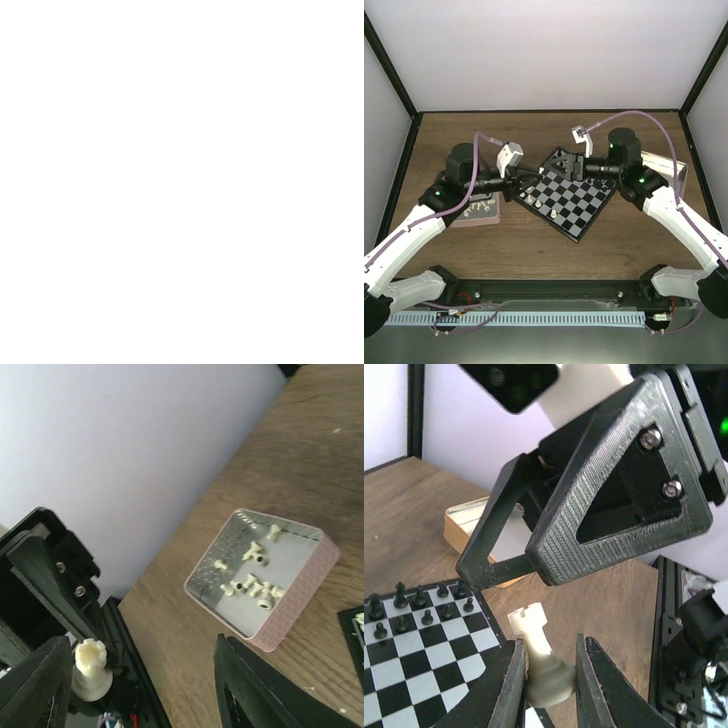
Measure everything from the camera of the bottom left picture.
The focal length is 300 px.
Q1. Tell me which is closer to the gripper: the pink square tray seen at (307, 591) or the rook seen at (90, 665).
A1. rook

